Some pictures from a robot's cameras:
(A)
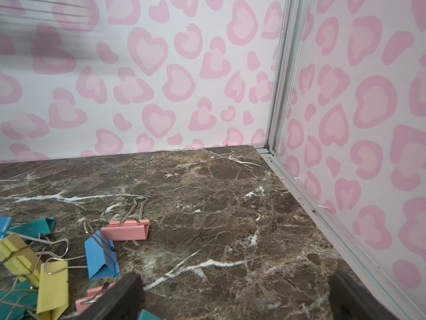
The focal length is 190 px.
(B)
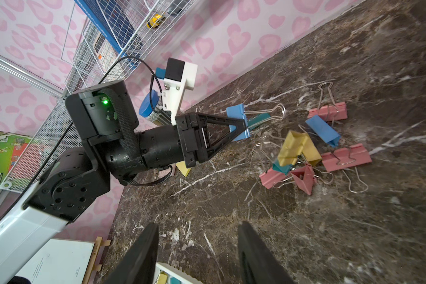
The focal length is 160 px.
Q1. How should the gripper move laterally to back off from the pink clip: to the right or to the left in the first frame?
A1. right

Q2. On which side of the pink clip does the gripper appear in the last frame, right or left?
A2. left

